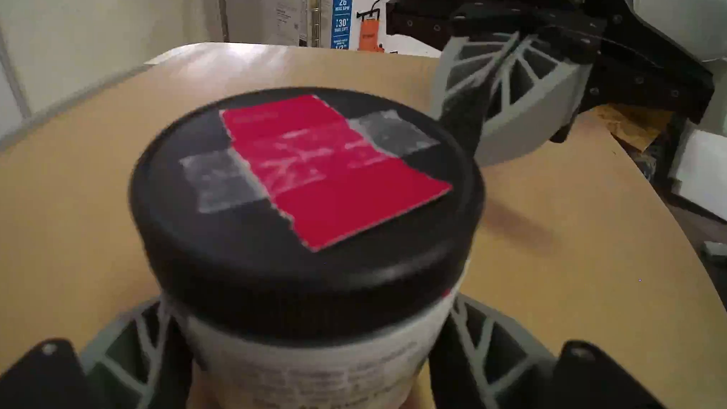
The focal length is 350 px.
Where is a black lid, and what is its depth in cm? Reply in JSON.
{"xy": [237, 265], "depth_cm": 5.1}
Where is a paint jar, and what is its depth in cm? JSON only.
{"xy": [313, 344], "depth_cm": 5.9}
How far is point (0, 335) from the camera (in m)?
0.12
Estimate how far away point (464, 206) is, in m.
0.06
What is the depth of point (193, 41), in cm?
92.0
